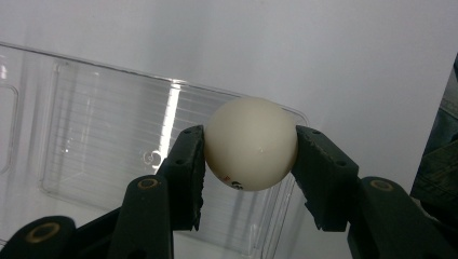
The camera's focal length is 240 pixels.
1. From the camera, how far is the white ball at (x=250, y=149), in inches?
3.0 inches
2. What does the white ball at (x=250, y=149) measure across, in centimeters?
3.3 centimeters
